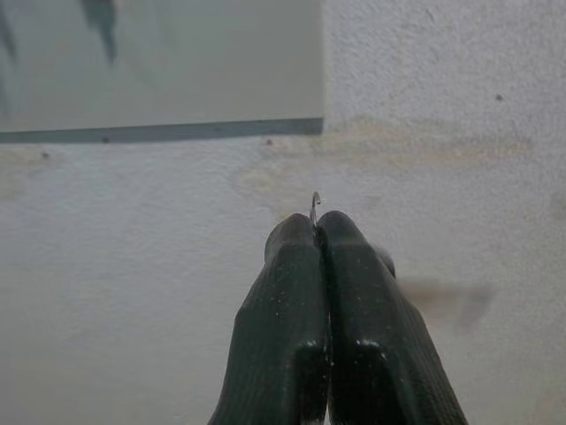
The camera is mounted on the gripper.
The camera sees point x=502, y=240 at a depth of 22.3 cm.
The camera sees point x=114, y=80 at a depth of 20.3 cm.
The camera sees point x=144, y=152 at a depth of 22.6 cm.
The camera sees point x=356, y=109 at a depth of 19.8 cm.
